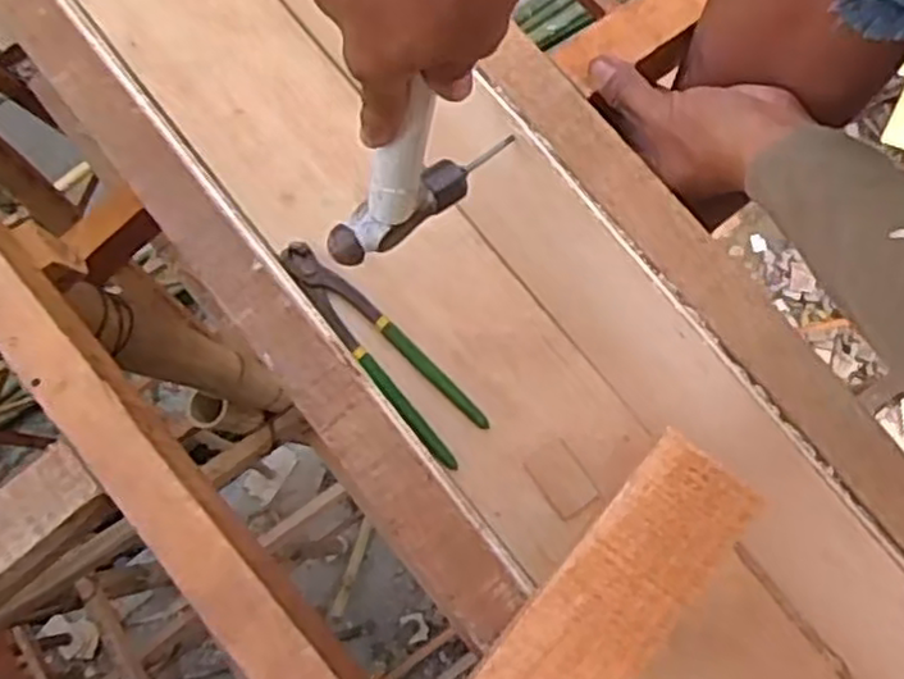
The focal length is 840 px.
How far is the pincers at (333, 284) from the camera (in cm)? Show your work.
Endpoints: (307, 245), (471, 422)
True span ≈ 20.2 cm
Span in the image = √((471 − 307)² + (422 − 245)²) = 241 px
Distance = focal length × true span / span in the image = 840 × 20.2 / 241 = 70.4 cm
